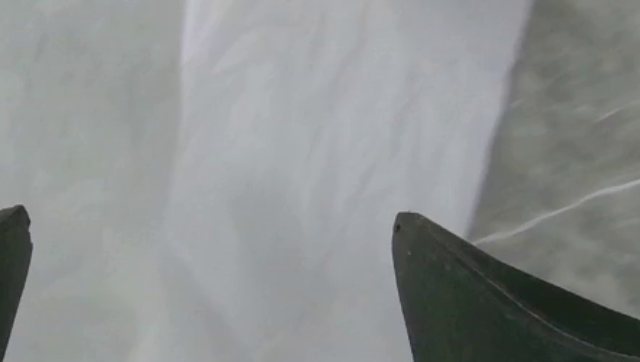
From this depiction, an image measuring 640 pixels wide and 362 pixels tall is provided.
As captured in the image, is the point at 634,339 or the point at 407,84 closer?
the point at 634,339

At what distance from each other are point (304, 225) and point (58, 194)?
119mm

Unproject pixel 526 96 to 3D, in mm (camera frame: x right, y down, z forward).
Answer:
(90, -38, 293)

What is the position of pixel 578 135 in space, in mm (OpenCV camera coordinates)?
(112, -21, 293)

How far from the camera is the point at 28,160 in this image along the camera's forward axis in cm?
29.1

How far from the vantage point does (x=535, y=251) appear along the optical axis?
0.29 m

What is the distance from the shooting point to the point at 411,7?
0.951 feet

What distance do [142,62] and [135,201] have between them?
0.219ft

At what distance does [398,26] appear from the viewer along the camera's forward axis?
29.0 centimetres

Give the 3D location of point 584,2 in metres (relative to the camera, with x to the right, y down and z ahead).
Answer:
(0.116, -0.080, 0.293)

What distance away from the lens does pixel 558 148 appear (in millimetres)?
293

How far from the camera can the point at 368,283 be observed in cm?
29.3

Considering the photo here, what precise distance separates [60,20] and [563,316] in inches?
10.78

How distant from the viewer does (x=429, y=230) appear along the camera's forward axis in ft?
0.43

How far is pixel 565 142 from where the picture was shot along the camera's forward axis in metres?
0.29

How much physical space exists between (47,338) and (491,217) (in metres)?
0.21

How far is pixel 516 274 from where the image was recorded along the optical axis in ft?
0.36

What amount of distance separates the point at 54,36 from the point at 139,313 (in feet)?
0.46

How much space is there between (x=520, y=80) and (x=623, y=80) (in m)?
0.04

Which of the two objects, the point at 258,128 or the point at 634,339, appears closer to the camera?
the point at 634,339
